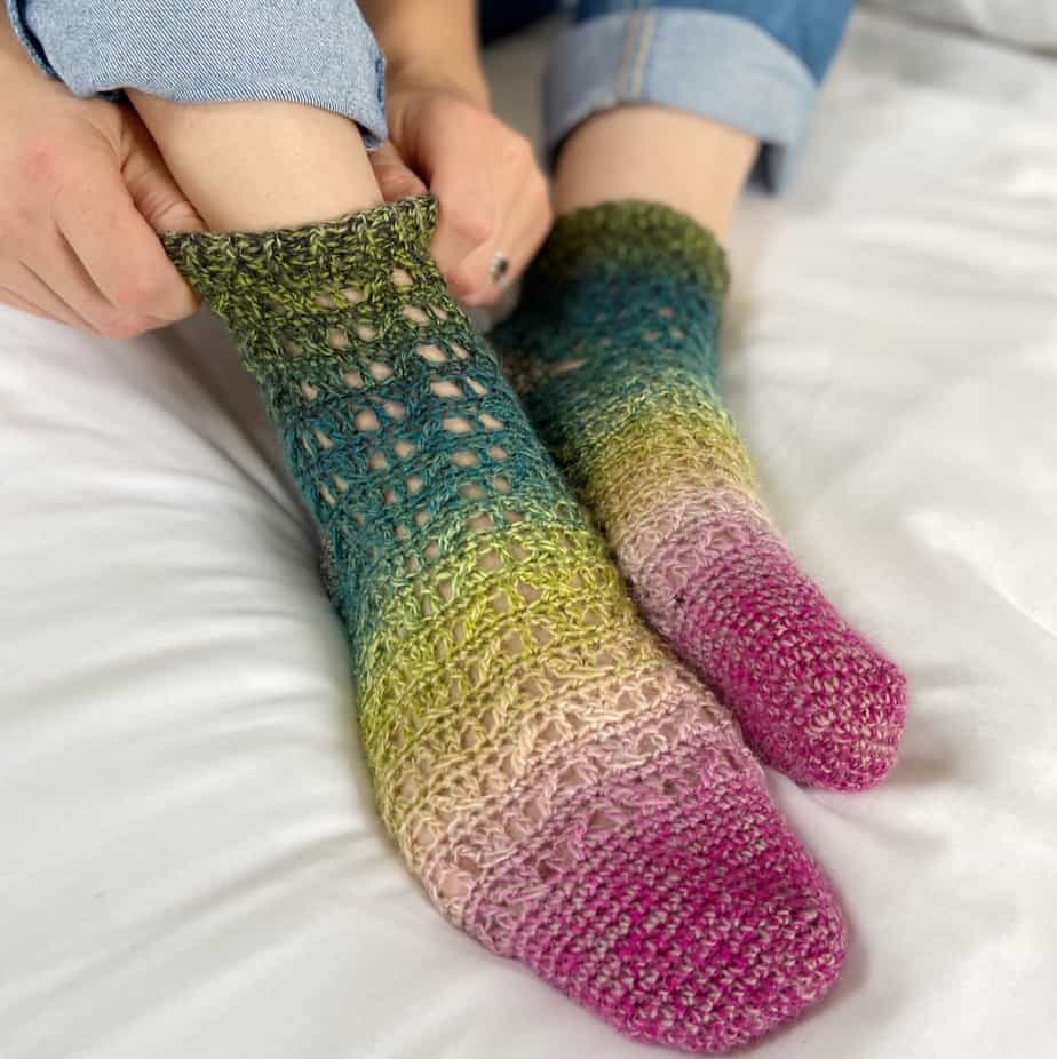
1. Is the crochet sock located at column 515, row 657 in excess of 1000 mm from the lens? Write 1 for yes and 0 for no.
0
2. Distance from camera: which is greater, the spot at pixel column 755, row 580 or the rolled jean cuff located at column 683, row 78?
The rolled jean cuff located at column 683, row 78.
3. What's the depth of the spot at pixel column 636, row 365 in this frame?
657 mm.
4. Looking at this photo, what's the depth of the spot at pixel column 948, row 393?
675 mm.
